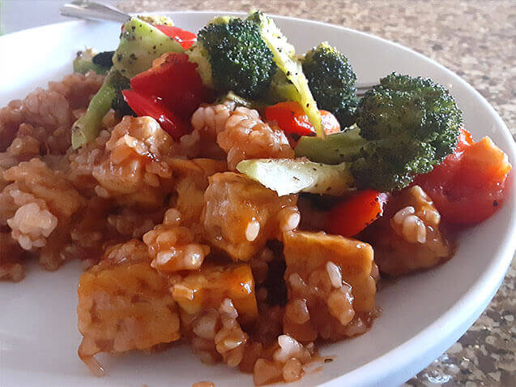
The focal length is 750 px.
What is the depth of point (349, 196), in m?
0.215
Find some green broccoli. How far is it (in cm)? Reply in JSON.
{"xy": [376, 141], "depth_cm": 21.4}
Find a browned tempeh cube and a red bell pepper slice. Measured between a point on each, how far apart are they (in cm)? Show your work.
Browned tempeh cube: pixel (124, 304), depth ≈ 19.5 cm
Red bell pepper slice: pixel (468, 182), depth ≈ 21.5 cm
Offset in the image plane ≈ 10.1 cm
Depth offset = 21.5 − 19.5 = 2.0 cm
Distance = √(offset in the image plane² + depth offset²) = √(10.1² + 2.0²) = 10.3 cm
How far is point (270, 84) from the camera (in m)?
0.240
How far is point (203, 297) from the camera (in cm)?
19.3
